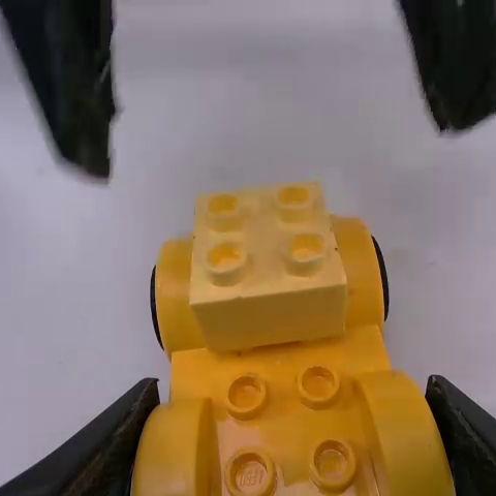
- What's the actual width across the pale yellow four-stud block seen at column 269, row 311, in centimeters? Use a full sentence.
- The real width of the pale yellow four-stud block seen at column 269, row 311 is roughly 3.2 cm.
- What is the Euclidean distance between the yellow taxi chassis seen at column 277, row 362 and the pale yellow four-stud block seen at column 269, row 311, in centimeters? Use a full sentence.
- In the real scene, the yellow taxi chassis seen at column 277, row 362 and the pale yellow four-stud block seen at column 269, row 311 are separated by 1.5 cm, point to point.
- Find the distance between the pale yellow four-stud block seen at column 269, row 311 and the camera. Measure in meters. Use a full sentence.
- The pale yellow four-stud block seen at column 269, row 311 appears at a camera distance of 0.085 m.
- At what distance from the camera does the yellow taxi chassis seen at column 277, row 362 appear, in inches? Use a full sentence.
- From the viewpoint of this photo, the yellow taxi chassis seen at column 277, row 362 is 3.7 in away.
